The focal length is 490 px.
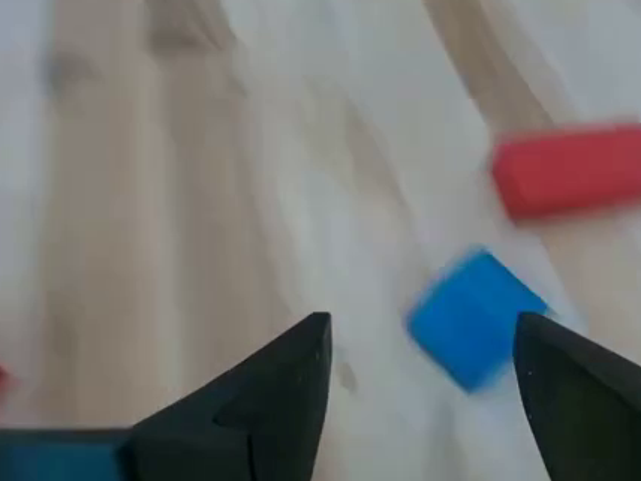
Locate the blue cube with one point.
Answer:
(477, 316)

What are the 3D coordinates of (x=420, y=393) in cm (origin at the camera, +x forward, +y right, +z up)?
(14.6, 3.0, -4.7)

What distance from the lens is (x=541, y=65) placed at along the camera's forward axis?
0.689 ft

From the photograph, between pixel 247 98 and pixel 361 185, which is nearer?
pixel 361 185

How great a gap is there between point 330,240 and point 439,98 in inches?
3.21

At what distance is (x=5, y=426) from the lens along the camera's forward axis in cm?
15.2

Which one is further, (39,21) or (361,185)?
(39,21)

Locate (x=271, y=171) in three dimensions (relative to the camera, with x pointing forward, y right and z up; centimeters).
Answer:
(19.1, -1.8, 2.6)

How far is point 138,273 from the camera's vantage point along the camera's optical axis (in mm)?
174

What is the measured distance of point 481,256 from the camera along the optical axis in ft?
0.49

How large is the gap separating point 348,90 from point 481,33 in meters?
0.07

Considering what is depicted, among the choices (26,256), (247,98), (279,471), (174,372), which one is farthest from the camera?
(247,98)

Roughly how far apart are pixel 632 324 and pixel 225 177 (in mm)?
153

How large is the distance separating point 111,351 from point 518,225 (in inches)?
5.63

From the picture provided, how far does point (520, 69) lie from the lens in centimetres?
21.0

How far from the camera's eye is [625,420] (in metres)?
0.06

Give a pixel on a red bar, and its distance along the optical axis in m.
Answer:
(583, 165), 0.165 m

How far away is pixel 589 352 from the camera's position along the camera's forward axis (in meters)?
0.08

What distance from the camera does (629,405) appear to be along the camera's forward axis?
0.06 meters
